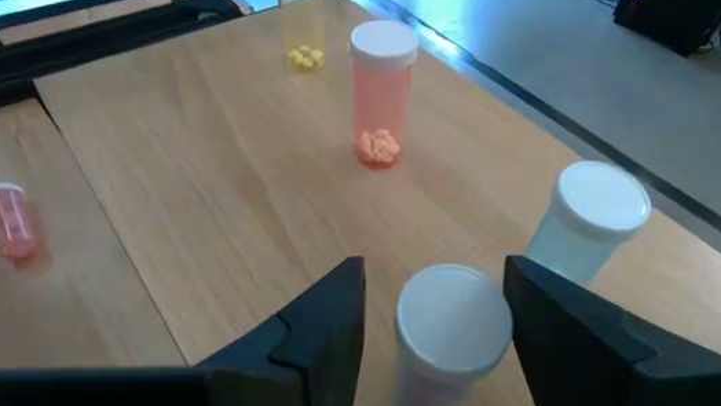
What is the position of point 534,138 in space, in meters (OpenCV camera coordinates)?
(0.092, -0.034, 0.228)

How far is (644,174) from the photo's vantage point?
5.263ft

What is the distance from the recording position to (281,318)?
7.5cm

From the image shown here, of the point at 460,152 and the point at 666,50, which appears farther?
the point at 666,50

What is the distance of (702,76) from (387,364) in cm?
258.9

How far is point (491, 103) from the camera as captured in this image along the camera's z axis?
0.801 feet

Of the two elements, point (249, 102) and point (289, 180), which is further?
point (249, 102)

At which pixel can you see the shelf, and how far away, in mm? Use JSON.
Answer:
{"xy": [226, 156], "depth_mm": 215}

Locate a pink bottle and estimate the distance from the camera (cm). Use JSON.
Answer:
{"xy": [453, 342], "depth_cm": 9.2}

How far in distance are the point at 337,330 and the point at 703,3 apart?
106.67 inches

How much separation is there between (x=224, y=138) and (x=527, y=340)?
177 mm

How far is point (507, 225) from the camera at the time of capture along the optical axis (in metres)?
0.19

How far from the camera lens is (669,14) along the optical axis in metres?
2.11

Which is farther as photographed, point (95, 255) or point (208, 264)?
point (95, 255)

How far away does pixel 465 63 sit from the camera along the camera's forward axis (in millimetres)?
2039

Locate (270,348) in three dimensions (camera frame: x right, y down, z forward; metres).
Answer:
(-0.013, 0.021, 0.064)

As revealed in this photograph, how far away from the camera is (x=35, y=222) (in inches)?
14.51

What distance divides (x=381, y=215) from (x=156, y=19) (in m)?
0.48

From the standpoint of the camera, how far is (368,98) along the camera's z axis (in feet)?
0.61
